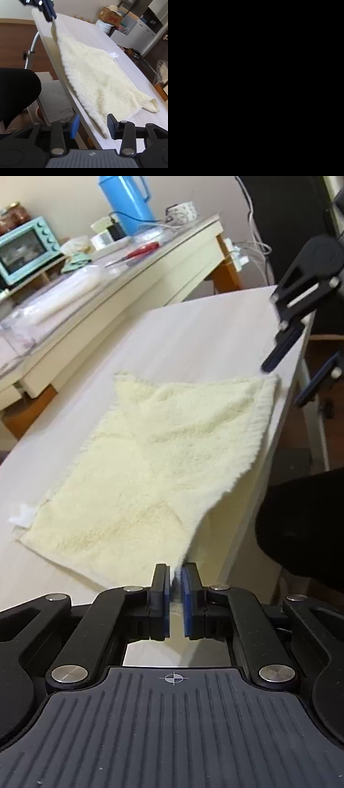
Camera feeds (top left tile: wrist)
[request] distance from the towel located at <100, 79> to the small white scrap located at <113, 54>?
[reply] ~208 mm
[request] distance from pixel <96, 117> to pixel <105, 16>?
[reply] ~2064 mm
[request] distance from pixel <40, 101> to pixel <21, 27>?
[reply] ~1521 mm
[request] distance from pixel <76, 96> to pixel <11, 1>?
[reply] ~1810 mm
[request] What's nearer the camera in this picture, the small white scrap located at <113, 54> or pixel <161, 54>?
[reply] The small white scrap located at <113, 54>
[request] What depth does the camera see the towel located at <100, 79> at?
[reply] ~285 mm
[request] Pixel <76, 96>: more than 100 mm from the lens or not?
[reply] Yep
